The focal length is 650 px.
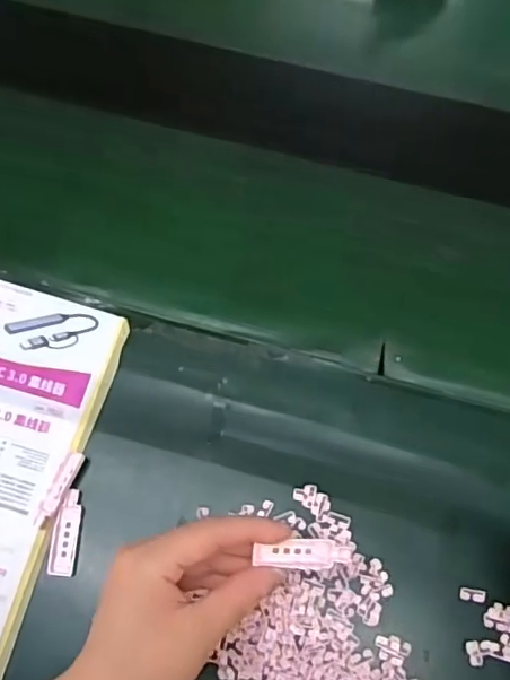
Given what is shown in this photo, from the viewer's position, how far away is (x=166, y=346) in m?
0.456

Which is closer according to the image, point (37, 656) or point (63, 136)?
point (37, 656)

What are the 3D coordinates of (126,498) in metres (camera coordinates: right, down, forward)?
(-0.086, 0.106, 0.422)

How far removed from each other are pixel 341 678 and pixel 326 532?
8.8cm

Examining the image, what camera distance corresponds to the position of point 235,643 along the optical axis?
0.387 meters

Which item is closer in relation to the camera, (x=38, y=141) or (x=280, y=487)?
(x=280, y=487)

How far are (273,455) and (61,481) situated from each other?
5.64 inches

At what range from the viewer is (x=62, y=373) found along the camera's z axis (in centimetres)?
44.8

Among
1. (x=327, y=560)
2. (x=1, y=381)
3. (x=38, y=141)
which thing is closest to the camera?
(x=327, y=560)

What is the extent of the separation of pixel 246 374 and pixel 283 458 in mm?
63

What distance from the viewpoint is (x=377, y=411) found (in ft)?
1.425

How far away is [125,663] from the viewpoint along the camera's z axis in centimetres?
30.4

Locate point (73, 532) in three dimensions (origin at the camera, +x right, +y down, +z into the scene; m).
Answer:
(-0.119, 0.127, 0.413)

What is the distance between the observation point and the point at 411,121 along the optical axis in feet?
2.266

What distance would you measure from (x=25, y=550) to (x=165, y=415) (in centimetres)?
12.7

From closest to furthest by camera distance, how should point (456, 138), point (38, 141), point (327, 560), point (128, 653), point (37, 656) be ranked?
point (128, 653) → point (327, 560) → point (37, 656) → point (38, 141) → point (456, 138)

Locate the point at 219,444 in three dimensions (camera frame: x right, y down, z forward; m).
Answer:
(-0.024, 0.072, 0.437)

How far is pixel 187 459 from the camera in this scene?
1.424 feet

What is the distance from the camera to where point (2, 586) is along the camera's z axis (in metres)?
0.400

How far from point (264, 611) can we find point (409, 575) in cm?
9.5

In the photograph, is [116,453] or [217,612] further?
[116,453]

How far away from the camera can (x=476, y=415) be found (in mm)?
425

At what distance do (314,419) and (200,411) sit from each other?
0.257 ft
